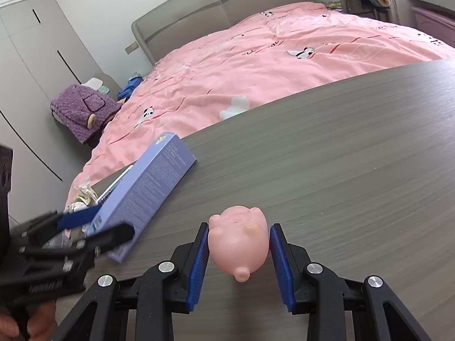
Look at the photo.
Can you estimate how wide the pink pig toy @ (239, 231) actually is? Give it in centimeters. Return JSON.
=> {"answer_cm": 3}
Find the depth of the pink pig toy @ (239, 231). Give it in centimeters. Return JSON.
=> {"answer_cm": 9}
